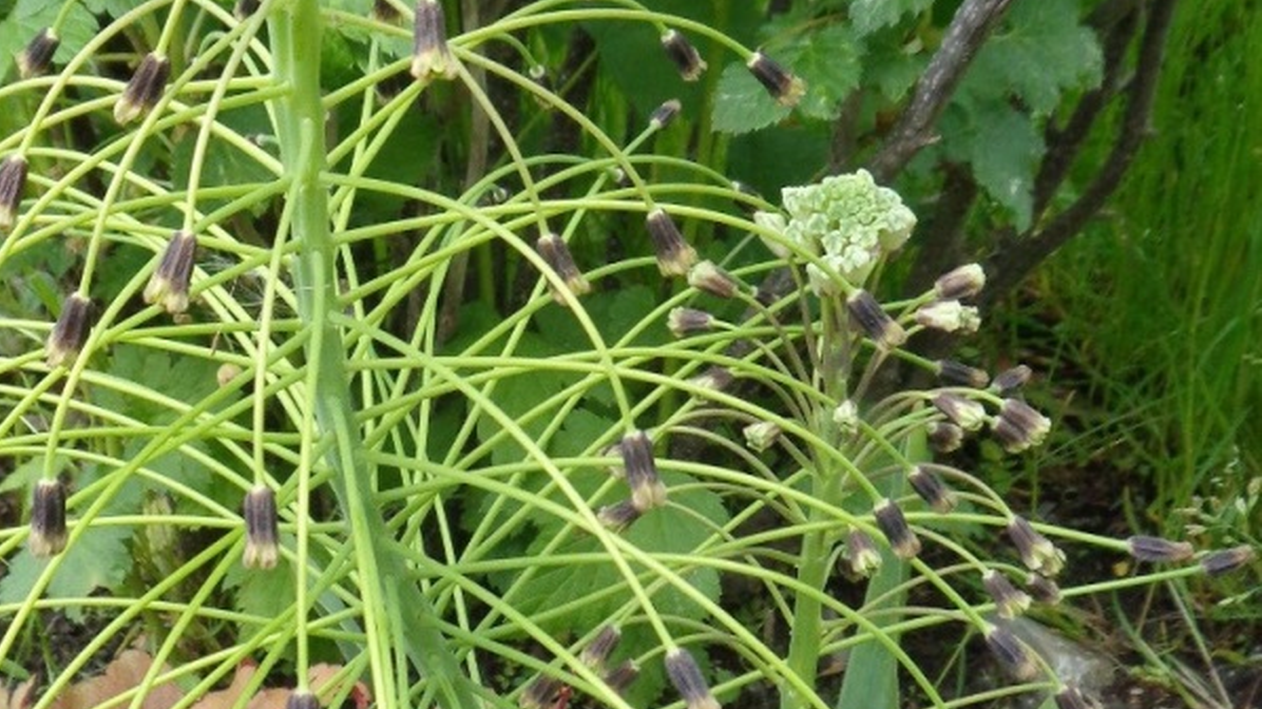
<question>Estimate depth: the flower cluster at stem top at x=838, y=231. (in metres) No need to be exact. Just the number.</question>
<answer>0.73</answer>
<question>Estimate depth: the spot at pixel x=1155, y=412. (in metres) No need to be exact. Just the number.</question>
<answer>1.11</answer>
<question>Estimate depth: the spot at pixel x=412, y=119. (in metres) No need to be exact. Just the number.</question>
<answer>1.01</answer>
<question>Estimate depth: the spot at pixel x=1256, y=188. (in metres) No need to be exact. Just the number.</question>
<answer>1.09</answer>
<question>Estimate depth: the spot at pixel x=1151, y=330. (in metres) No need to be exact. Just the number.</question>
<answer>1.12</answer>
